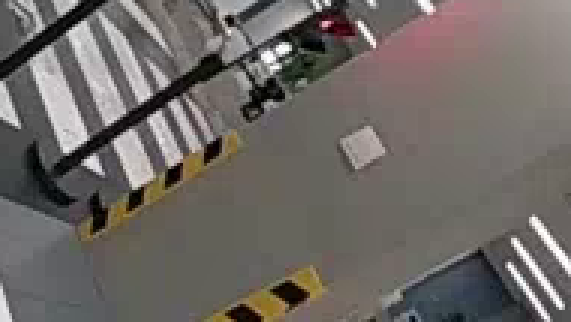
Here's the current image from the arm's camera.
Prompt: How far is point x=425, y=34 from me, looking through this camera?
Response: Point x=425, y=34 sits about 2.52 m away.

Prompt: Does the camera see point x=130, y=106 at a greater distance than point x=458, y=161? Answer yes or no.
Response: Yes.

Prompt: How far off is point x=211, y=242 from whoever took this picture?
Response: Maybe 2.48 m.

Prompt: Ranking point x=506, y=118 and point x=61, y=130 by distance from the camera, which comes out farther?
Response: point x=61, y=130

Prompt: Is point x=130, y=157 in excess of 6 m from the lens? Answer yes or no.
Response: No.

